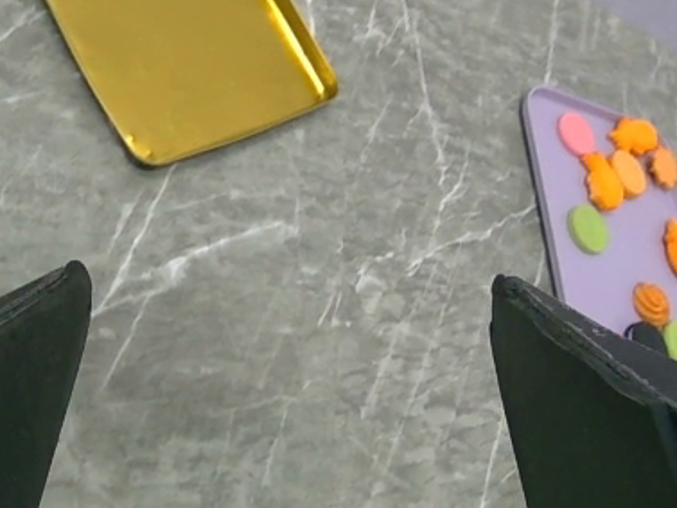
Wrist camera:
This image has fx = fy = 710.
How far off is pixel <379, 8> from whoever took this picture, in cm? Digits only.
58.3

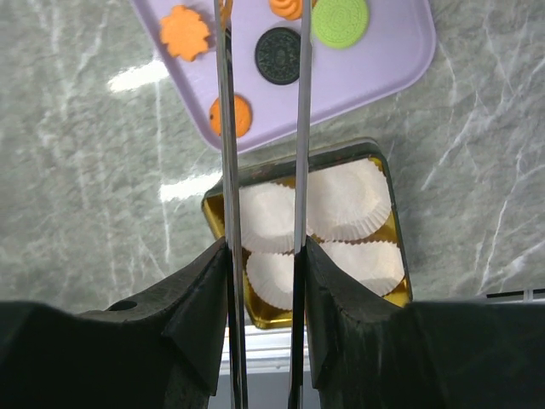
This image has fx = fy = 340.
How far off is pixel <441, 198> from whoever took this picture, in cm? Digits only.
32.6

